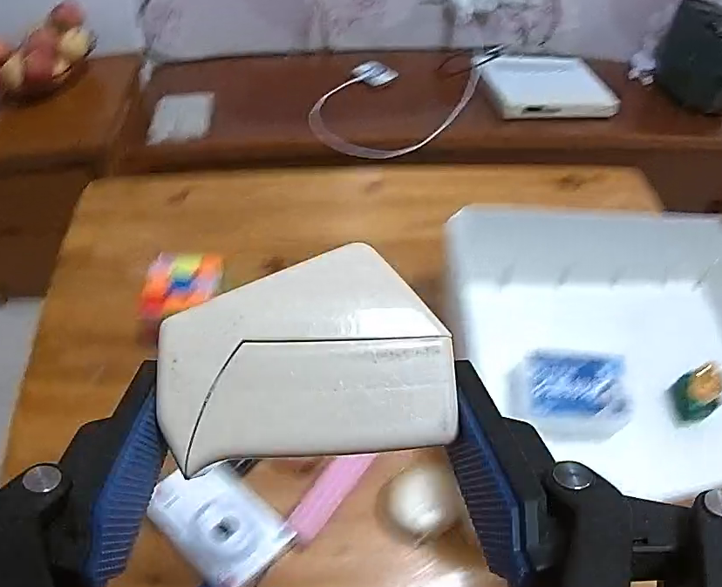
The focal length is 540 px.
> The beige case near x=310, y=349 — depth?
That's 102 millimeters.
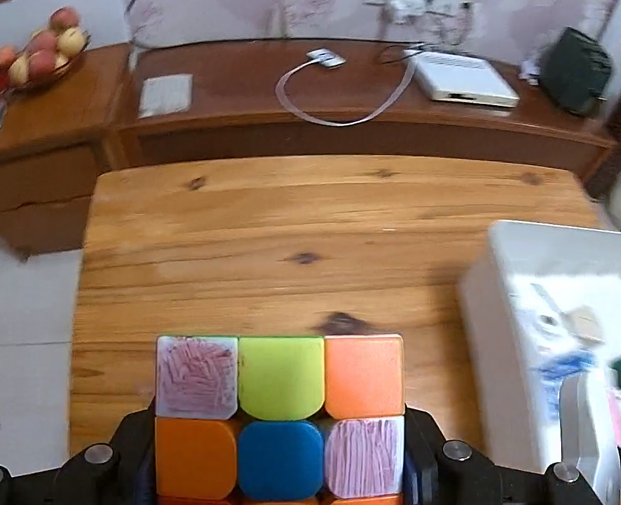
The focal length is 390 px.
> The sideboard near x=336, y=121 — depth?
That's 939 millimeters.
